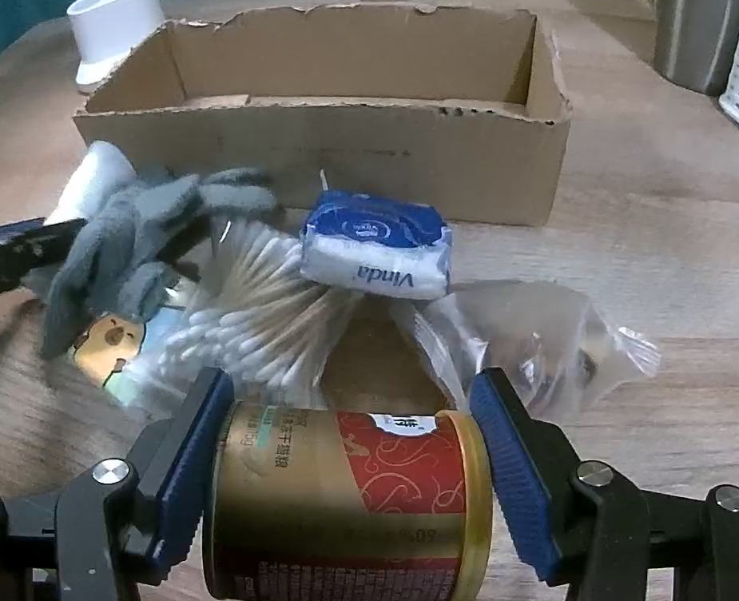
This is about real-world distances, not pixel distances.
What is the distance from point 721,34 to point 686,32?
2.9 centimetres

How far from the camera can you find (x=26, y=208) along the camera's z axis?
0.28m

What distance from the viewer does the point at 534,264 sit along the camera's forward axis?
22.5 centimetres

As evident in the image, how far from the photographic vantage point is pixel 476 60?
0.28m

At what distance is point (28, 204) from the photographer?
0.942ft

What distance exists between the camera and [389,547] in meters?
0.09

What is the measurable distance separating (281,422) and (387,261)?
0.09m

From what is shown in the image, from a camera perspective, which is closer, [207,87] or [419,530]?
[419,530]

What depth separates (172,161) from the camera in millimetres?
234

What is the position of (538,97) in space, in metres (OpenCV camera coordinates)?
(0.095, -0.111, 0.245)

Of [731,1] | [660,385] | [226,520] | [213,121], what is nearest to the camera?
[226,520]

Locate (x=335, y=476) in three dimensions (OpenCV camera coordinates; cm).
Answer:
(-0.7, 3.6, 9.5)

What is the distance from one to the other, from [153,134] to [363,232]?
0.12 m

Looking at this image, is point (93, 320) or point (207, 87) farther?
point (207, 87)

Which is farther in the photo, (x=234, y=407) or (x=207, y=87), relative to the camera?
(x=207, y=87)

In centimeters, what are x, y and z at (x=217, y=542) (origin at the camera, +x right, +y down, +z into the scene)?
(-3.0, 5.0, 8.8)

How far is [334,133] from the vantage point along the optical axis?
0.664 ft

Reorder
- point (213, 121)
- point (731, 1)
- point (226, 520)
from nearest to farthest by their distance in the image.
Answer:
point (226, 520), point (213, 121), point (731, 1)

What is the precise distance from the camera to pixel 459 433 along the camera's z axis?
107 mm

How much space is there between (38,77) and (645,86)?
60.4 centimetres

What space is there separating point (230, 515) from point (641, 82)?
38.8 centimetres

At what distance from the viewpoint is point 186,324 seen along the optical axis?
0.566 ft

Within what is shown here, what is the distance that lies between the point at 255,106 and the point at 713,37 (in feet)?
1.08
